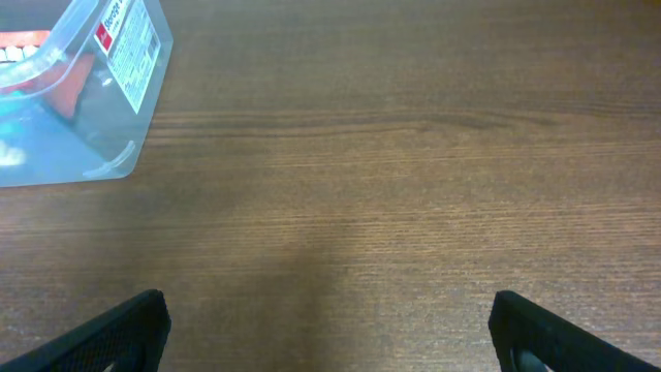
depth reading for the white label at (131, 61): 23.7 centimeters
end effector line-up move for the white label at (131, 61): 14.1 centimeters to the left, then 5.3 centimeters up
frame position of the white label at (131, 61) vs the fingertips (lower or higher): higher
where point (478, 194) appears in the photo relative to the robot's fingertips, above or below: above
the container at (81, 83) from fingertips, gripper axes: 14.0 centimeters to the left, then 4.6 centimeters up, then 12.1 centimeters forward
